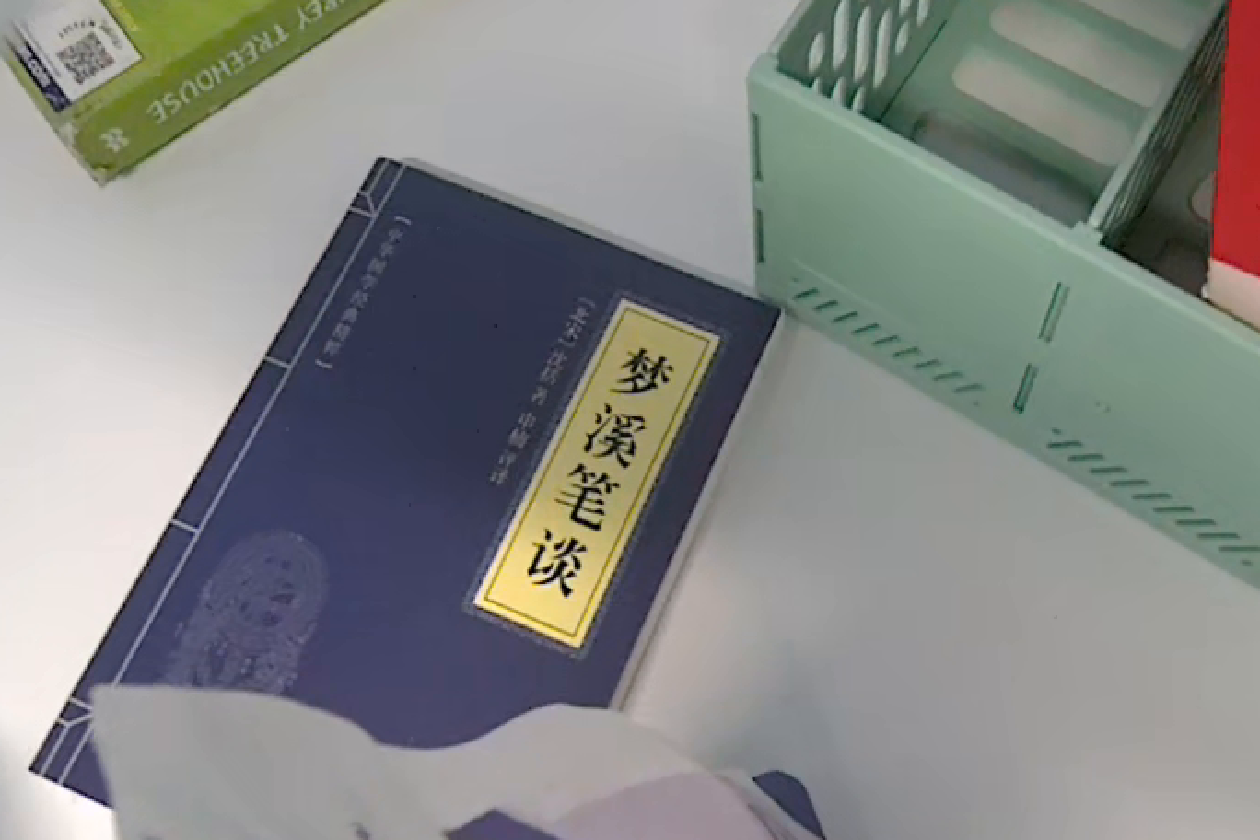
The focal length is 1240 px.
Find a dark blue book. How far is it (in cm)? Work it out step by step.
Location: (417, 553)
Endpoints: (221, 434), (629, 667)
Apparent span = √((629 - 221)² + (667 - 434)²) = 470 px
Physical span ≈ 13.2 cm
Distance from the camera = focal length × physical span / apparent span = 1240 × 13.2 / 470 = 34.8 cm
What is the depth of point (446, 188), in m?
0.372
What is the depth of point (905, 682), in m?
0.329
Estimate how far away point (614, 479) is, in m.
0.342
